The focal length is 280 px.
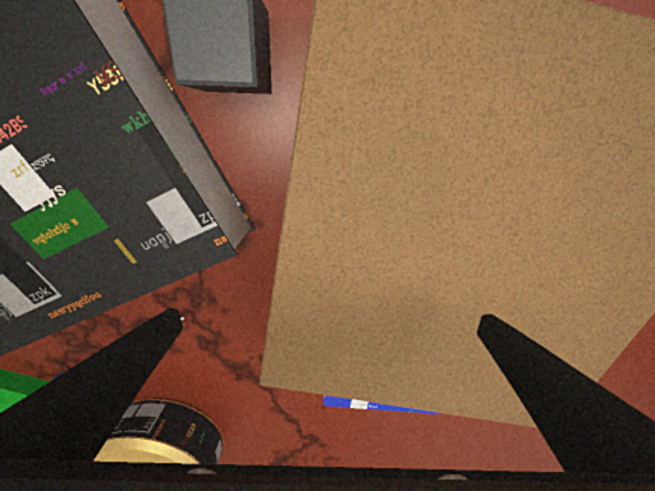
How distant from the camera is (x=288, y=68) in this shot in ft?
0.390

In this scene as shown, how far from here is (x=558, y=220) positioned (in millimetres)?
94

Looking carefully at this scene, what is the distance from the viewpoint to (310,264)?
10.3 cm

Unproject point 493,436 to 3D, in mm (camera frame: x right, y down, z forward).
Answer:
(129, 148, 215)

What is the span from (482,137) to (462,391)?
11.1cm

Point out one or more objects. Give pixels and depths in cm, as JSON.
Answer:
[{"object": "can", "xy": [164, 435], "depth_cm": 17.9}, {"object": "cube", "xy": [220, 45], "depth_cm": 9.2}, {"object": "box", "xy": [463, 198], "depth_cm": 9.2}]

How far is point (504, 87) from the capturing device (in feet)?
0.258

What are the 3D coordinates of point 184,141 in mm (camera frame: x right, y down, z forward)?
(-61, -44, 118)

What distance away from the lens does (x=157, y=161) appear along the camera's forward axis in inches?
4.09

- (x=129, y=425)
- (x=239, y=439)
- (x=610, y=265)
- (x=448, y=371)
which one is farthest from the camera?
(x=239, y=439)

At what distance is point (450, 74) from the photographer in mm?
78

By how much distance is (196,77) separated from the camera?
96 millimetres

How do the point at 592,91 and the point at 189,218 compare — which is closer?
the point at 592,91

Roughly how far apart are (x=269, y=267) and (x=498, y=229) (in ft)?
0.370

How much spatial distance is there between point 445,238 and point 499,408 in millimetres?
96

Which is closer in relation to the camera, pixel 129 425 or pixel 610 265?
pixel 610 265

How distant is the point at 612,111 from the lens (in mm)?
81

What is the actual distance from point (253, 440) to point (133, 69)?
0.252m
